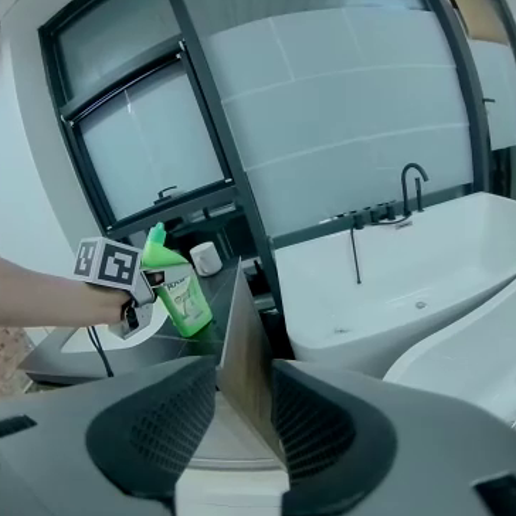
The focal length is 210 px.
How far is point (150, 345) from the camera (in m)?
0.443
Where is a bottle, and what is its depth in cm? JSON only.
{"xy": [177, 289], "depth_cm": 39.6}
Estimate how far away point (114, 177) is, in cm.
116.5
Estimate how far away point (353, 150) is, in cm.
104.5
